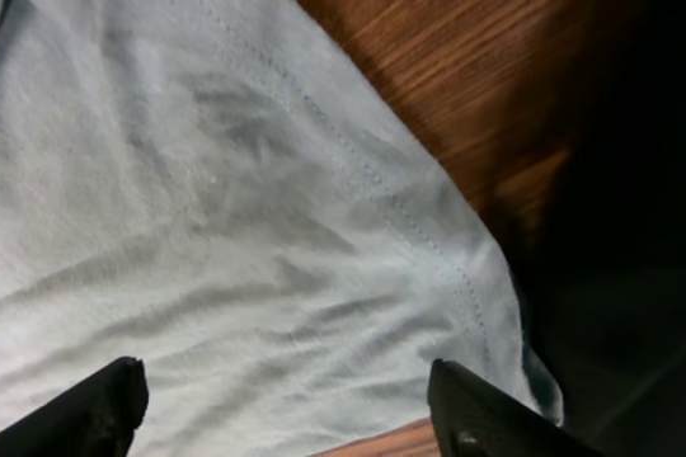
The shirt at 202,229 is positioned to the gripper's left.
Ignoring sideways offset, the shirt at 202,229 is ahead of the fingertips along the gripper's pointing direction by 2.5 in.
